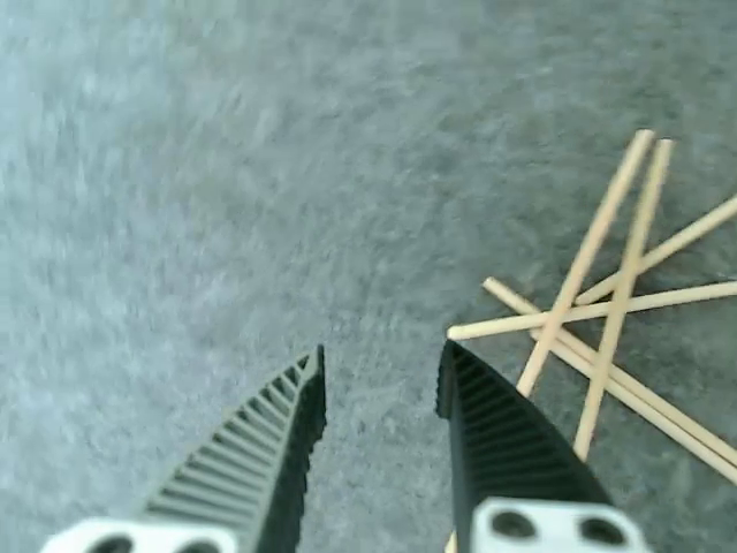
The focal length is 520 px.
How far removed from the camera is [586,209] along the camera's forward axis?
8.70 inches

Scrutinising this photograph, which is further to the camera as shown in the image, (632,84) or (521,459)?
(632,84)

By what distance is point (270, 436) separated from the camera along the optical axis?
0.092 metres

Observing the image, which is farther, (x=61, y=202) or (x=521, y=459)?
(x=61, y=202)

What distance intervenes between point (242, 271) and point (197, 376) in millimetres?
51

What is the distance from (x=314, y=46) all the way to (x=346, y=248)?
0.088m

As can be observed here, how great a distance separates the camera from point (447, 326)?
225 mm

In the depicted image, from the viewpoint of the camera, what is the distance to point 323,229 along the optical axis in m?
0.228

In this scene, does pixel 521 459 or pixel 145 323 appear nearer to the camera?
pixel 521 459

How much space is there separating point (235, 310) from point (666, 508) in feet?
0.662

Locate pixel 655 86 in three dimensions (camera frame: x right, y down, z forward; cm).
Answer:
(12.2, -8.0, 22.0)

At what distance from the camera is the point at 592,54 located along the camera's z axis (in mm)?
221

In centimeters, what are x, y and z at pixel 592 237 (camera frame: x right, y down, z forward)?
(9.6, -1.7, 22.1)

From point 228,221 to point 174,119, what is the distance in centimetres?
5.1

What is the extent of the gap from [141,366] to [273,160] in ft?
0.360

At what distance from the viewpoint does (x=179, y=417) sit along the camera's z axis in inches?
9.19

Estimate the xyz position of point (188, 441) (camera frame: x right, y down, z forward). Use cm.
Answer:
(-8.0, 7.3, 23.3)

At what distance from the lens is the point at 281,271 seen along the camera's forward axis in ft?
0.752

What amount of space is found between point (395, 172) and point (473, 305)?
0.067 meters

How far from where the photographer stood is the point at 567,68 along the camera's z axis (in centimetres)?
22.1

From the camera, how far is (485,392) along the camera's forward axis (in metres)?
0.111
